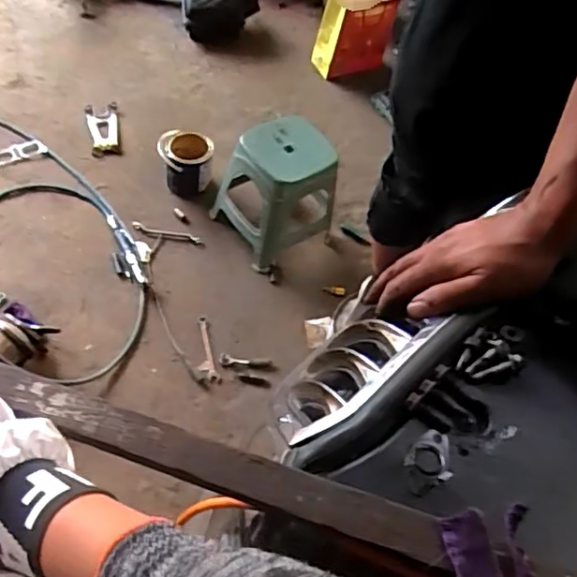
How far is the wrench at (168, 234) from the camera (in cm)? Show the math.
Opposite edges: (132, 227), (203, 243)
Actual span parallel to the image plane ≈ 23.3 cm
Span in pixels = √((203 − 132)² + (243 − 227)²) = 73 px
Focal length ≈ 600 px
Depth = focal length × actual span / span in pixels = 600 × 23.3 / 73 = 191.5 cm
